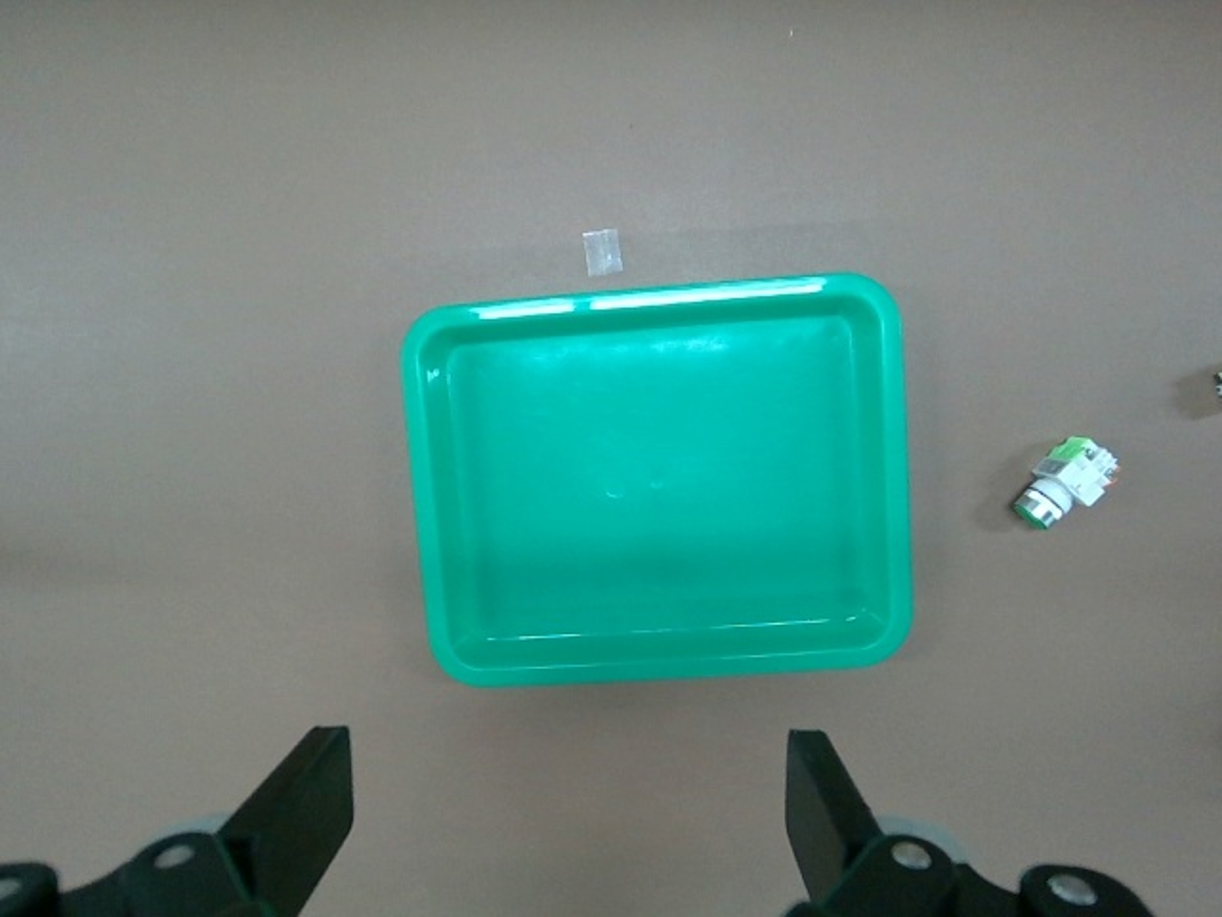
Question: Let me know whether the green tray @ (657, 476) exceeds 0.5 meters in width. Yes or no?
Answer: no

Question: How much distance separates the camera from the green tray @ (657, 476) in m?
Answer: around 0.523 meters

